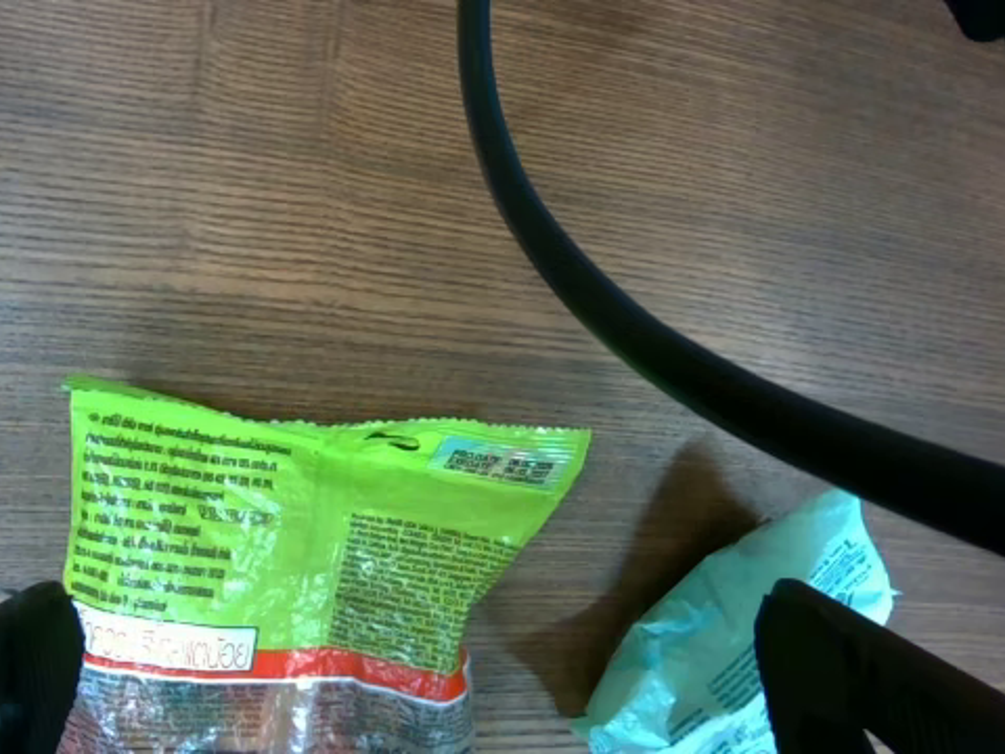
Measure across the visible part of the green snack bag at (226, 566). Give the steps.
Physical size ≈ 11.6 cm
Edges: (69, 564), (502, 571)
Apparent size = sqrt((502 - 69)^2 + (571 - 564)^2) = 433 px
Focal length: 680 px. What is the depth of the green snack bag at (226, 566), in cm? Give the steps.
Depth = focal length * physical size / apparent size = 680 * 11.6 / 433 = 18.2 cm
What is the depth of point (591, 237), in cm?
23.0
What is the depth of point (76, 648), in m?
0.10
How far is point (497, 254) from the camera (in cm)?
22.2
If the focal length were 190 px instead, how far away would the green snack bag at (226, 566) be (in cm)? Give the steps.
Depth = focal length * physical size / apparent size = 190 * 11.6 / 433 = 5.1 cm
